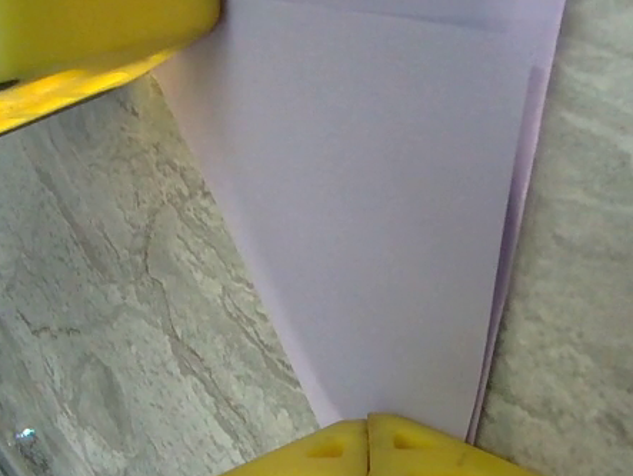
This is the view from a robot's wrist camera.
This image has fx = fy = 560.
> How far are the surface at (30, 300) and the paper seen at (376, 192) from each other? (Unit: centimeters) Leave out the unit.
15.2
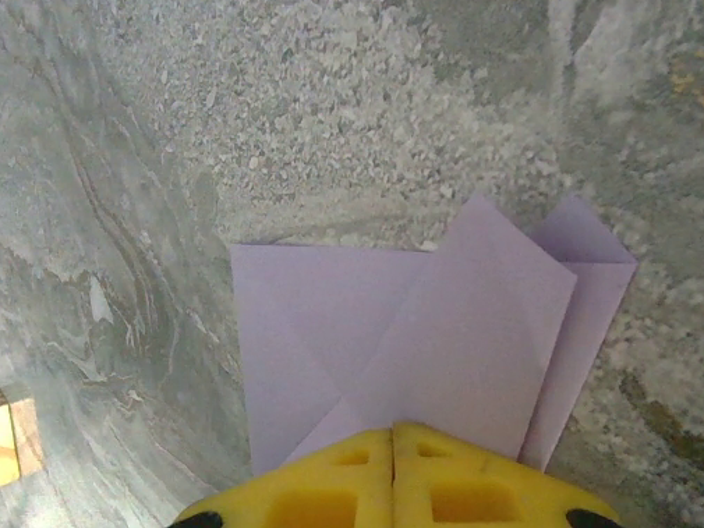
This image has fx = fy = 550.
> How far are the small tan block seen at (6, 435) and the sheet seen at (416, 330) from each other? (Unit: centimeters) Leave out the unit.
40.3
